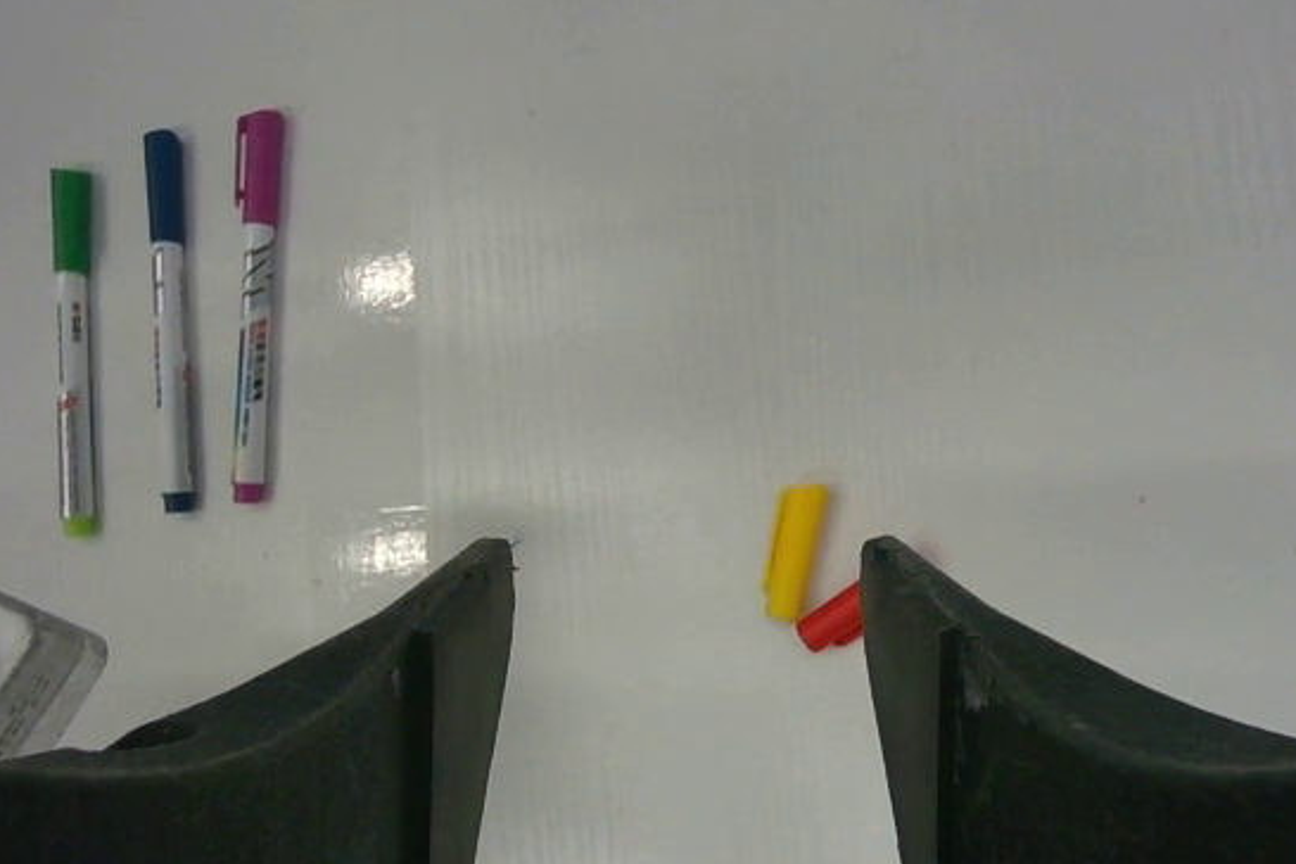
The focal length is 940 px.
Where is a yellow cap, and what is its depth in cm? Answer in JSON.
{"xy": [801, 506], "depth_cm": 27.8}
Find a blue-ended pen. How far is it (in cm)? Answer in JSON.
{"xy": [162, 148], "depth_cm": 34.0}
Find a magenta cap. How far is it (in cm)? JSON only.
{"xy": [262, 131], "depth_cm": 33.0}
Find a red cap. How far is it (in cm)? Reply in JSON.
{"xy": [831, 625], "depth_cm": 27.5}
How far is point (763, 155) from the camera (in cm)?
29.0
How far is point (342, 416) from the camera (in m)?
0.33
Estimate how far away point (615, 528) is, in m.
0.30
